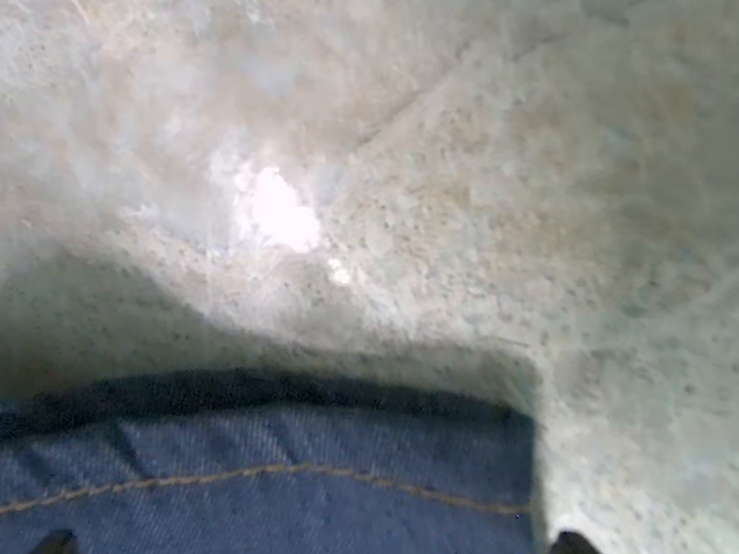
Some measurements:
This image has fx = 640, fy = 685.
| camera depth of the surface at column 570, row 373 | 4.4 in |
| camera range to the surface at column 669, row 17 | 3.5 in |
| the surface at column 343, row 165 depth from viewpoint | 4.3 in |
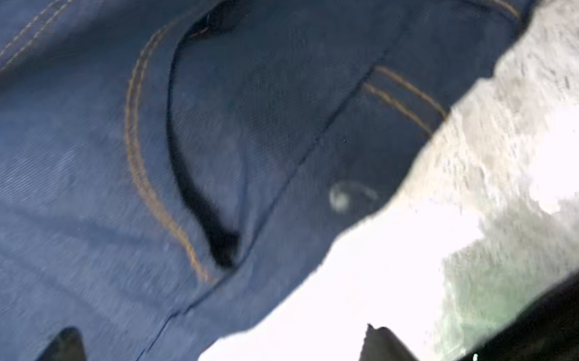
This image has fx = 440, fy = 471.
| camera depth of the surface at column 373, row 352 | 3.9 in |
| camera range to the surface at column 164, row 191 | 6.1 in |
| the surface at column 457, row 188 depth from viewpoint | 7.8 in |
